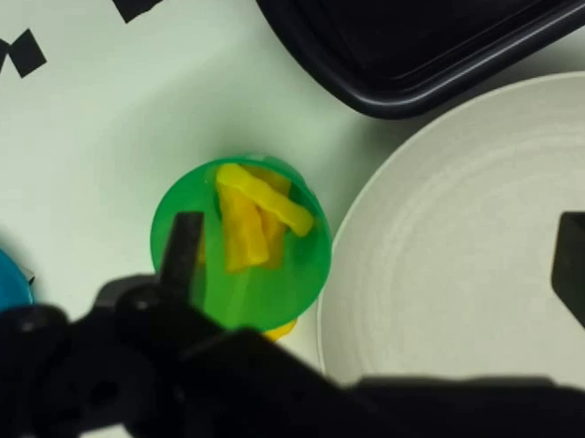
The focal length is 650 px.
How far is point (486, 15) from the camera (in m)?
0.32
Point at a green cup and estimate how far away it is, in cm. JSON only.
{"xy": [258, 298], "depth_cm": 30.1}
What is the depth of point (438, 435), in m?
0.08
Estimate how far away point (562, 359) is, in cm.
34.6
